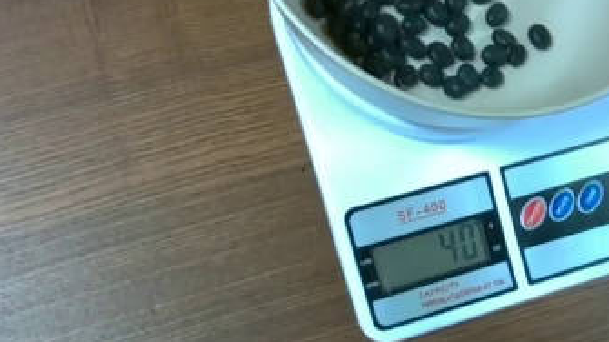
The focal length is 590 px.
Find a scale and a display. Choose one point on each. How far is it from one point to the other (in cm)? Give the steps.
Scale: at (484, 219), depth ≈ 26.6 cm
Display: at (448, 250), depth ≈ 26.4 cm
Gap across the image ≈ 2.2 cm
Depth gap = 26.6 - 26.4 = 0.2 cm
Distance = √(gap across the image² + depth gap²) = √(2.2² + 0.2²) = 2.2 cm
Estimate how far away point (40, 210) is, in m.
0.262
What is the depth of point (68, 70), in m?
0.267
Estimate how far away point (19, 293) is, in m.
0.258
